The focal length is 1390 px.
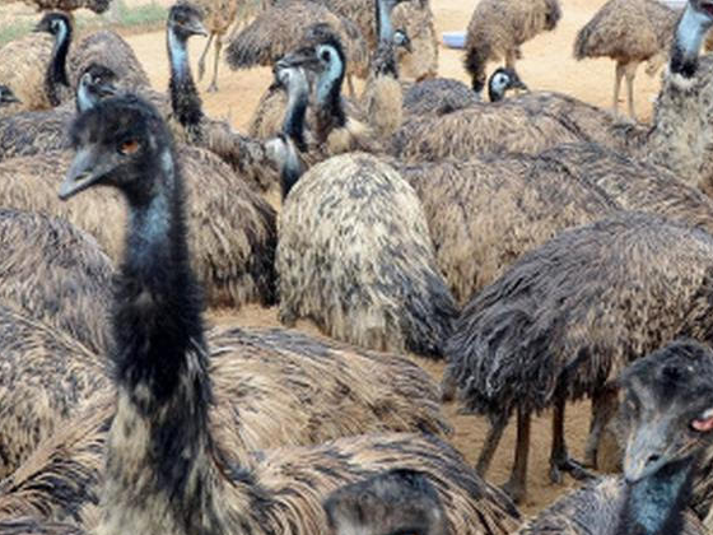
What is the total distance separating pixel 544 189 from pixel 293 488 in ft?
11.8

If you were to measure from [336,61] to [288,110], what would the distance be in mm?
426

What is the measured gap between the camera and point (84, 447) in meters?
4.07

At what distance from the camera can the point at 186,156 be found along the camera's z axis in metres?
7.58

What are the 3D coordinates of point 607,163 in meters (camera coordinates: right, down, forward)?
(1.39, -0.58, 7.82)

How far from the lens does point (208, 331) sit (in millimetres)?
5232

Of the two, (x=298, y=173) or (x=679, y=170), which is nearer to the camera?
(x=298, y=173)

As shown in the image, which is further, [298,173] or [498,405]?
[298,173]

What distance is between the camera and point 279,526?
3.71 m

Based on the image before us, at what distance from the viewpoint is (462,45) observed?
17173 millimetres

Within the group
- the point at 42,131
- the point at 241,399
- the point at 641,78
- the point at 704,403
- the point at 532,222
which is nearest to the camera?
the point at 704,403

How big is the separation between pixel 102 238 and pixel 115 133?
3457 millimetres

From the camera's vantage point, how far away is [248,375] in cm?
475

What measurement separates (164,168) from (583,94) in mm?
11883

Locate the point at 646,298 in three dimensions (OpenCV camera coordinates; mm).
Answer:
(1216, 132, 5935)

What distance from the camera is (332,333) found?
21.9ft

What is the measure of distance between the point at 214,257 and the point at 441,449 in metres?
3.00

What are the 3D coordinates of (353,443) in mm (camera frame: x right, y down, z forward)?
(-11, 538, 4244)

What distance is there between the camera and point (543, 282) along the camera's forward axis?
6003 mm

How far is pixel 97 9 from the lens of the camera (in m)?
15.4

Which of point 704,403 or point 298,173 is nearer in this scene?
point 704,403

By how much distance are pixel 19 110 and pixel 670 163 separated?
16.2 ft

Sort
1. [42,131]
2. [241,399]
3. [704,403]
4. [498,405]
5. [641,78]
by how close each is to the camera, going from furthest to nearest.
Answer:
[641,78] → [42,131] → [498,405] → [241,399] → [704,403]
